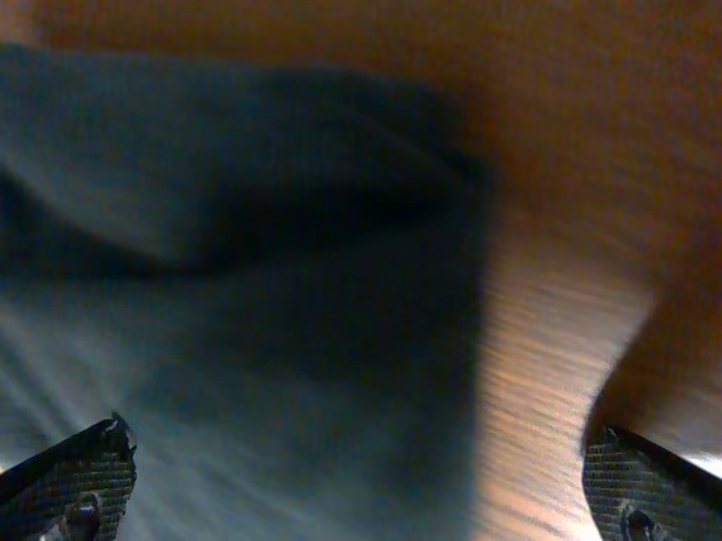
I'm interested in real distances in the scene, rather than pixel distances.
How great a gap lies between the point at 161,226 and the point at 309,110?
0.054 m

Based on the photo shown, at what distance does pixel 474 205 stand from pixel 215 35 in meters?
0.066

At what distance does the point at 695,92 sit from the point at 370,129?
0.050 m

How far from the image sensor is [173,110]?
4.19 inches

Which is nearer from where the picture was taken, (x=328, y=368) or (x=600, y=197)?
(x=600, y=197)

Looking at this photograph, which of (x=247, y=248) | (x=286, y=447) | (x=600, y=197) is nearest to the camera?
(x=600, y=197)

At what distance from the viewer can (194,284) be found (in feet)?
0.419

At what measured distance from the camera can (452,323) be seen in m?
0.102

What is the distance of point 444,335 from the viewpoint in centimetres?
10.4

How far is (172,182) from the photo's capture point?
114mm

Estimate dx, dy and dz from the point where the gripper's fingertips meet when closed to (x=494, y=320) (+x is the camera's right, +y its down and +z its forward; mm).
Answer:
(27, -24, 4)

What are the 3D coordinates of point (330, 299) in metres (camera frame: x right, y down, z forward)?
(-0.007, 0.007, 0.111)

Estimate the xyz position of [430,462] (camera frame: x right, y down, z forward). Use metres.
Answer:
(0.018, 0.048, 0.123)

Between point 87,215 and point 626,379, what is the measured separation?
0.449 feet

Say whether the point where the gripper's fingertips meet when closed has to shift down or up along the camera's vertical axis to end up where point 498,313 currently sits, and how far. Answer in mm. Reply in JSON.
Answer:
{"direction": "up", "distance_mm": 26}

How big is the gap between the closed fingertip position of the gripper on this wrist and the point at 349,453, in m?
0.041

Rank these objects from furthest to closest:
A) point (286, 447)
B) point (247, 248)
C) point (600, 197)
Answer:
1. point (286, 447)
2. point (247, 248)
3. point (600, 197)

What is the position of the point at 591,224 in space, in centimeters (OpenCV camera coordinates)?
(3.9, -0.8, 8.3)

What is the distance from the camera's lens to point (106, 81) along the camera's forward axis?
11.5 cm

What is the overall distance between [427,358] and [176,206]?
69 millimetres

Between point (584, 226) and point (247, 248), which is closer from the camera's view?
point (584, 226)

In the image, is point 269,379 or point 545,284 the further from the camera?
point 269,379

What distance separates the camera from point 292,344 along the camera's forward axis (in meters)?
0.123

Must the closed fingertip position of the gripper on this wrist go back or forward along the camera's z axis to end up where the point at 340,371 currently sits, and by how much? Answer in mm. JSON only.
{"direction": "forward", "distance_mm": 25}

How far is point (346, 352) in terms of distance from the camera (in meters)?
0.116

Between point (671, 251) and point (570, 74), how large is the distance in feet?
0.107

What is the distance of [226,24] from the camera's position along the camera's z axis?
0.334ft
